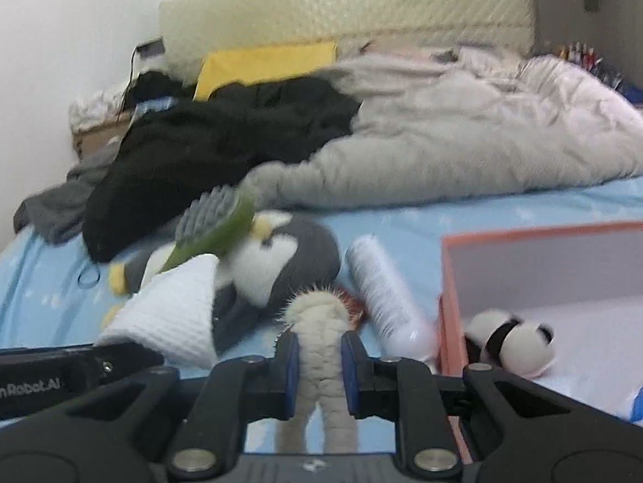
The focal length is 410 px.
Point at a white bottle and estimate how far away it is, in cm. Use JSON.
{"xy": [407, 331], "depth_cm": 42.0}
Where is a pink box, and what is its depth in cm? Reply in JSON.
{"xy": [635, 309], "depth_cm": 41.1}
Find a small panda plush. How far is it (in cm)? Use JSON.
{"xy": [496, 336], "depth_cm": 38.6}
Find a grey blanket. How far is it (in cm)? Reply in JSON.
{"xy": [54, 210], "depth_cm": 93.2}
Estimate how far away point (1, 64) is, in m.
1.267
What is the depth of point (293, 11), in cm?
171.9
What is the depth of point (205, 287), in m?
0.205
